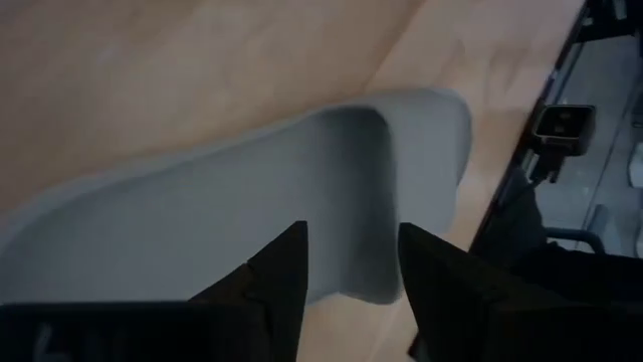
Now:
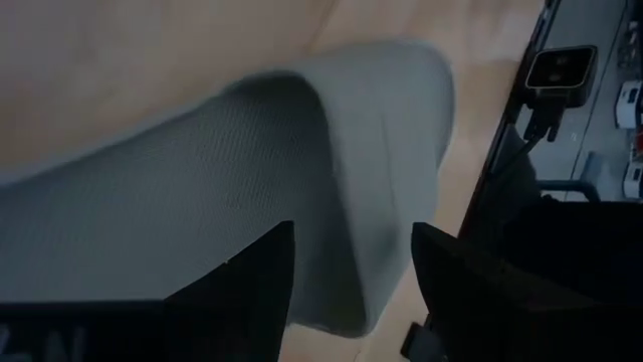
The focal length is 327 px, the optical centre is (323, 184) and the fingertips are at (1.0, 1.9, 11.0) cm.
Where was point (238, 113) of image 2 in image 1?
[322, 132]
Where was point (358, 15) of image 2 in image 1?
[401, 65]
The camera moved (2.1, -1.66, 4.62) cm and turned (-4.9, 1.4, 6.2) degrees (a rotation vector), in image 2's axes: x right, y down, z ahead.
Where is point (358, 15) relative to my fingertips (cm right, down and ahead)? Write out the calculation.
In image 1: (401, 65)
Lens distortion: small
Without the rotation = (401, 65) rotated by (4.9, -1.4, -6.2) degrees = (380, 25)
Parallax in x = 380 - 358 = 22 px
Pixels from centre = 380 - 323 = 57 px
Depth = (focal length * move right - pixels from centre * move ahead) / parallax = (327 * 2.1 - 57 * 4.62) / 22 = (686.7 - 263.34) / 22 = 423.36 / 22 = 19.2 cm
Right of the camera = (x - centre x) * depth / focal length = (358 - 323) * 19.2 / 327 = 2.1 cm
Down from the camera = (y - centre y) * depth / focal length = (15 - 184) * 19.2 / 327 = -9.9 cm
Offset = (right, down, depth) - fingertips = (2.1, -9.9, 19.2) - (1.0, 1.9, 11.0) = (1.1, -11.8, 8.2) cm
Is that point where the fingertips would close? no
